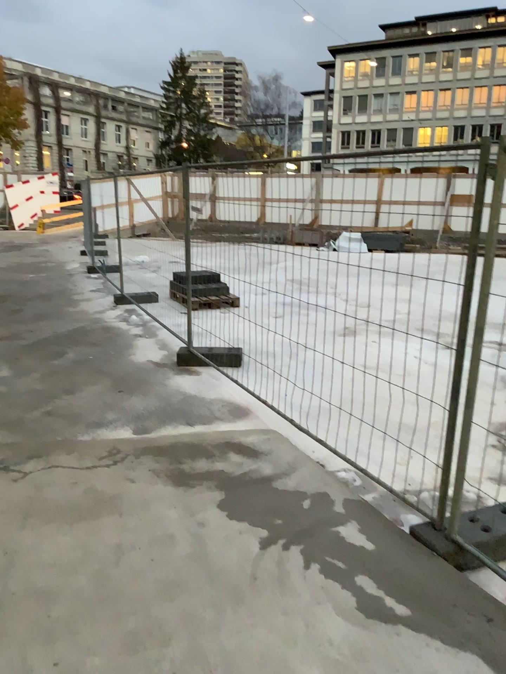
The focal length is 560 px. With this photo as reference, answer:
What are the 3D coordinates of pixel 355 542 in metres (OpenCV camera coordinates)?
(0.50, 1.03, 2.70)

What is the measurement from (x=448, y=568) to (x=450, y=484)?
374 millimetres

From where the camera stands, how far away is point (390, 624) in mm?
2145

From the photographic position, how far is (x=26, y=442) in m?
3.88

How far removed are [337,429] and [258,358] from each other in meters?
1.08

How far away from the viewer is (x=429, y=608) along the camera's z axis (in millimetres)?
2234

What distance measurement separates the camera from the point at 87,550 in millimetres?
2615

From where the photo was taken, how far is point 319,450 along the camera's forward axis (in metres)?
3.76

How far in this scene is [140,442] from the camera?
388 cm

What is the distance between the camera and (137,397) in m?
4.75

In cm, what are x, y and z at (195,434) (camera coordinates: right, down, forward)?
(-41, 76, 403)

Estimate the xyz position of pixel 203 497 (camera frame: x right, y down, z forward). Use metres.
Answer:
(-0.28, 0.94, 3.14)

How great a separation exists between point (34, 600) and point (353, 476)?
6.34 feet

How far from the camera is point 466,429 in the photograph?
2.57 metres

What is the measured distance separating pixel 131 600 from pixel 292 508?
106cm

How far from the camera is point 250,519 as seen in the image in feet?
9.62

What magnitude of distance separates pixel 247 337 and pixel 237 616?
2.62m

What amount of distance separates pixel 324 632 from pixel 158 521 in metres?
1.10
